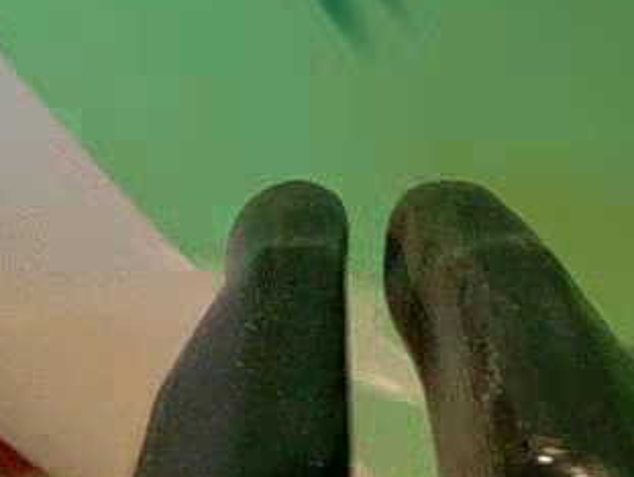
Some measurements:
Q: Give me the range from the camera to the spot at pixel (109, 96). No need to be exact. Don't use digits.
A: Six inches.
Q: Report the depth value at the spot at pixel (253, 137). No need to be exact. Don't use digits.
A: Six inches.
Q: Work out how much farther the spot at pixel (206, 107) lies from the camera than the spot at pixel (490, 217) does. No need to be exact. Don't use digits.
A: Two inches.
